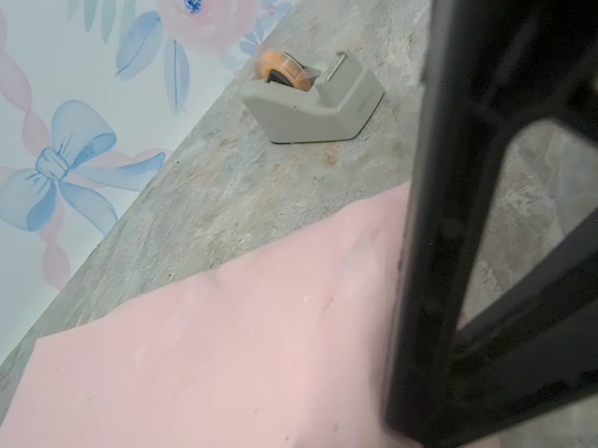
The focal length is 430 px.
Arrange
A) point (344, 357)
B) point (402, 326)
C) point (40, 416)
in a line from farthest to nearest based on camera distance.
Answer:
point (40, 416), point (344, 357), point (402, 326)

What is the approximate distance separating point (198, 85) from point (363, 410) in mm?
570

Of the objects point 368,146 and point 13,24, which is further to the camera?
point 13,24

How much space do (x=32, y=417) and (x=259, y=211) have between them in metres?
0.190

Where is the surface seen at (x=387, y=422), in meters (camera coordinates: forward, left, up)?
(0.090, -0.020, -0.040)

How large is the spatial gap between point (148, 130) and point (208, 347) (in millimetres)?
477

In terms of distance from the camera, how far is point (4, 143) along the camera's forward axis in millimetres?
501

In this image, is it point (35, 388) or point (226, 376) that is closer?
point (226, 376)

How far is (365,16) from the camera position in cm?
44.3

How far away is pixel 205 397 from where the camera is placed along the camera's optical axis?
136 mm

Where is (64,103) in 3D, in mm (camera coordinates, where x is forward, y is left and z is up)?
(526, 252, 124)

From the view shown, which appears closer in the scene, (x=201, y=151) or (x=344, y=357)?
(x=344, y=357)

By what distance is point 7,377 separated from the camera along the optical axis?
1.486 feet

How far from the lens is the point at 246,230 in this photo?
342mm

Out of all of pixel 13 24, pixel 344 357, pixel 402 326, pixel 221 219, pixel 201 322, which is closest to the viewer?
pixel 402 326

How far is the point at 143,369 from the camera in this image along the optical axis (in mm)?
165

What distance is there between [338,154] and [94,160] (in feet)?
1.132

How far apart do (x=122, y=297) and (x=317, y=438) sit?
34.5 cm

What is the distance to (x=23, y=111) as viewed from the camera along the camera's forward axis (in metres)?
0.508

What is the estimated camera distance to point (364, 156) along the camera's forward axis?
0.300m

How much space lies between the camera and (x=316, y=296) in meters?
0.126

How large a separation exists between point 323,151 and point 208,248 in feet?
0.391

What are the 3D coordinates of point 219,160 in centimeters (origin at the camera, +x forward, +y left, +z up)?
(45.4, 7.6, 5.9)
